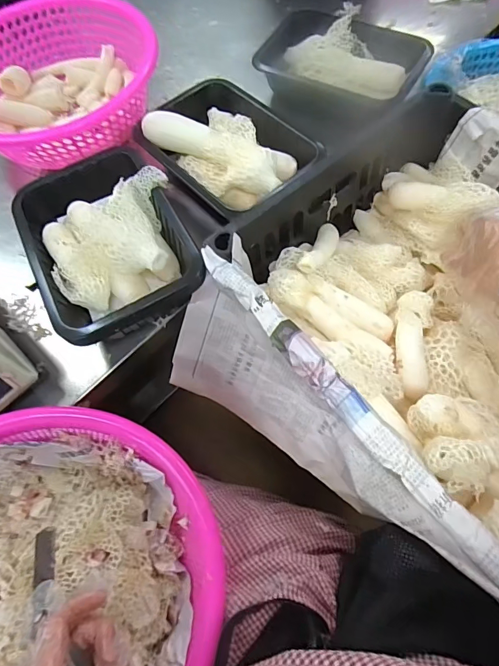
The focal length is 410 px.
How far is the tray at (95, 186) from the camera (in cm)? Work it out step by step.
Endpoints: (73, 165), (137, 327)
True size ≈ 19.2 cm
Apparent size = √((137 − 73)² + (327 − 165)²) = 174 px
Distance from the camera = focal length × true size ÷ apparent size = 410 × 19.2 ÷ 174 = 45.2 cm
